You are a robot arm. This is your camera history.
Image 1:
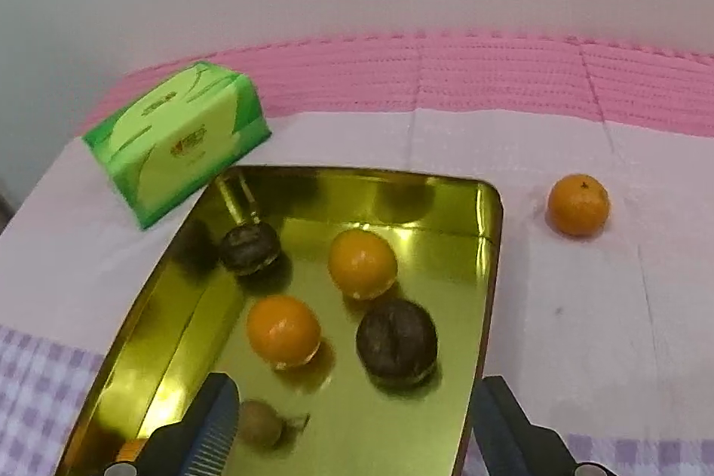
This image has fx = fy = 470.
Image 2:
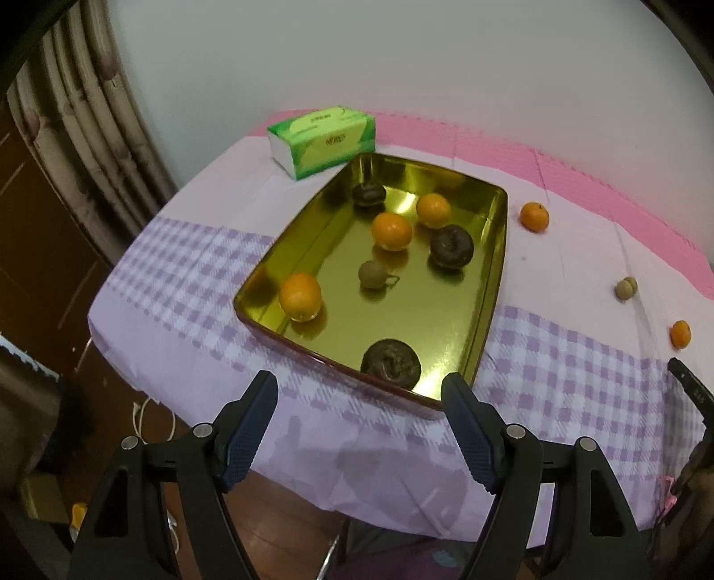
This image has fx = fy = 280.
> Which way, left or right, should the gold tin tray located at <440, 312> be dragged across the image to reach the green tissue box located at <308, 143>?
Left
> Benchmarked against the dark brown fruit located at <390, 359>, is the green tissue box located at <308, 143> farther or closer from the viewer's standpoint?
Farther
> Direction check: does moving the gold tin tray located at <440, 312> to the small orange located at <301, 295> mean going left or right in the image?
Left
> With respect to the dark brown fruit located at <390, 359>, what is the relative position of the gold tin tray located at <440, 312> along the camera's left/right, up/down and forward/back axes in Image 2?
Right: 4.8 centimeters, up: 2.9 centimeters, forward: 4.6 centimeters
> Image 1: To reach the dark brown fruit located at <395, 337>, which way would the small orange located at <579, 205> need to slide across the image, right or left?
Left
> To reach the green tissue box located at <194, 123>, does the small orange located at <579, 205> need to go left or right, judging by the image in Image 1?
Left
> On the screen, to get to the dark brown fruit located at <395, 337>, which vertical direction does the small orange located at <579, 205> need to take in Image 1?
Down
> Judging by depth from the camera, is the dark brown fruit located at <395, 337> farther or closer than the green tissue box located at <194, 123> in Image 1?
Closer
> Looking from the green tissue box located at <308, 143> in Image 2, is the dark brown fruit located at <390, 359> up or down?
Down
